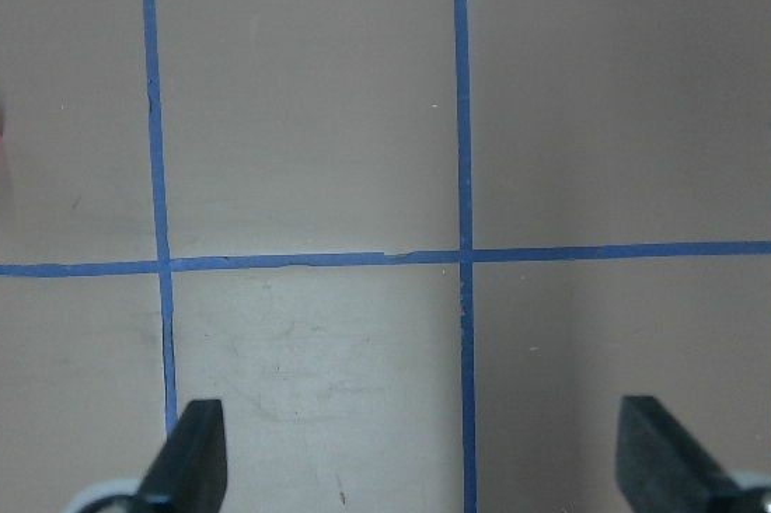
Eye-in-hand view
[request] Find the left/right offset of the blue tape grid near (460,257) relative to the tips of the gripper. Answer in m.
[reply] right by 0.048
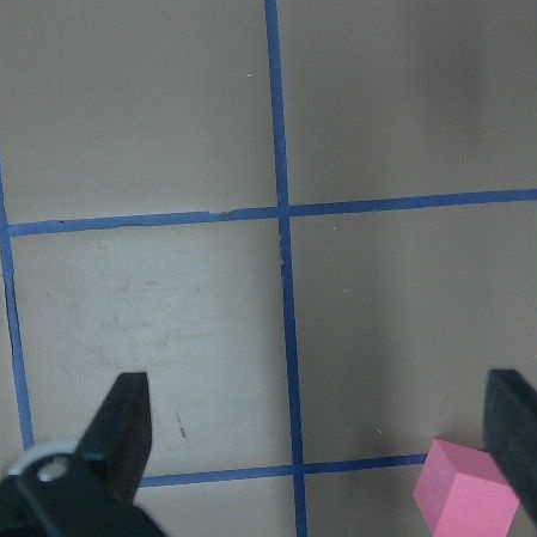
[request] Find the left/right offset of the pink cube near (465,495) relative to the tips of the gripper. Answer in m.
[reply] right by 0.136
